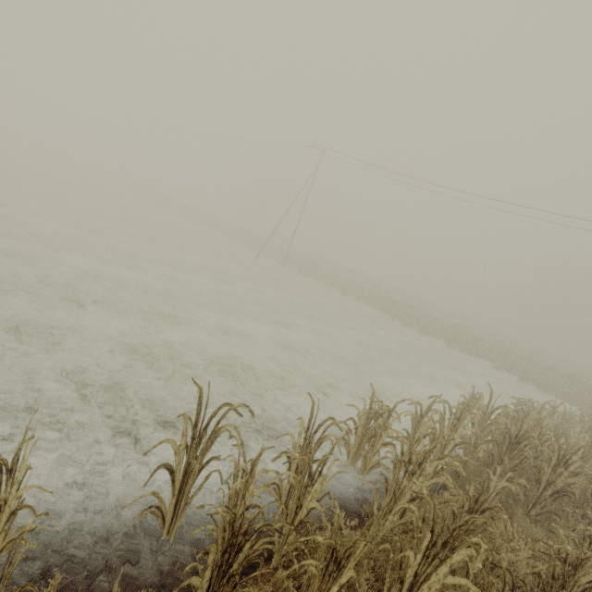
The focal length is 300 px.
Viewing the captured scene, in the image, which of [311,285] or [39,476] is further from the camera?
[311,285]

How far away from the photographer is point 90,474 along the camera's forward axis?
3.98 metres

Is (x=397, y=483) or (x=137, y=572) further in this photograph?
(x=397, y=483)

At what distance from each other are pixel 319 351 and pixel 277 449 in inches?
289

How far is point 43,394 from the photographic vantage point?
5023 millimetres

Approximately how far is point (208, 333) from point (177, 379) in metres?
3.21

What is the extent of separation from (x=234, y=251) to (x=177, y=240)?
25.9 feet

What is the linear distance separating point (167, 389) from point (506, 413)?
8134 mm

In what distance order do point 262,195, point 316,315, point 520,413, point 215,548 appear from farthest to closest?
point 262,195 > point 316,315 > point 520,413 > point 215,548

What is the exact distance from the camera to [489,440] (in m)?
6.64

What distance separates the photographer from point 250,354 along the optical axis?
9.73 m

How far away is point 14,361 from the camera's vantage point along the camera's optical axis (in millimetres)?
5480

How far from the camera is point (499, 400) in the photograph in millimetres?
16016

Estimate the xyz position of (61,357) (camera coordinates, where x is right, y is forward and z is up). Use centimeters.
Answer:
(-481, 607, -126)

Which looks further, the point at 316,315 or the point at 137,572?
the point at 316,315

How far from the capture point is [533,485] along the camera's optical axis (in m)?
6.30

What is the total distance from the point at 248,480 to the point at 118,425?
116 inches

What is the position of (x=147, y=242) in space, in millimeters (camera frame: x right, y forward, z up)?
(-9929, 19797, 3557)

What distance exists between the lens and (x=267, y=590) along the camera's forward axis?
3041mm

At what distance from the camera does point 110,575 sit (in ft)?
9.78

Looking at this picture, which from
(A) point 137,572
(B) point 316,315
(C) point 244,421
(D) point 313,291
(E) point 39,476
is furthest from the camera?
(D) point 313,291
